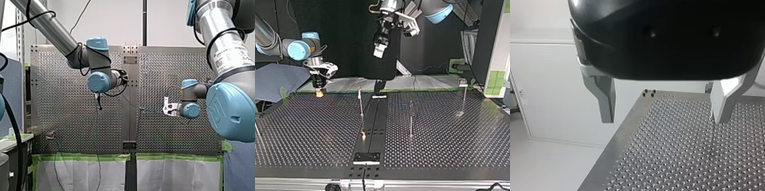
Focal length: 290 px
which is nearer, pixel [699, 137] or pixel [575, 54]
pixel [699, 137]
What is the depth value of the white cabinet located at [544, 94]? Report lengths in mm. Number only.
1819
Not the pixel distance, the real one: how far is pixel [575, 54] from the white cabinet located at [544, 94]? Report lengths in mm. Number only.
388
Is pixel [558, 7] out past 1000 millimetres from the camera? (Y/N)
Y
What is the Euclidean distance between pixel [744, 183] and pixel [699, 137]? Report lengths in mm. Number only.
183
